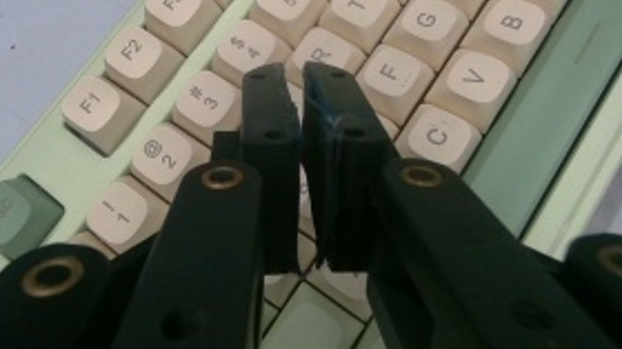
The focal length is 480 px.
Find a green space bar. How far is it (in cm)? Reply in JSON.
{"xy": [512, 170], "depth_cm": 11.4}
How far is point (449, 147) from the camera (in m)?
0.117
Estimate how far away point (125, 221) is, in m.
0.124
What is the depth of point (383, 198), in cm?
7.7
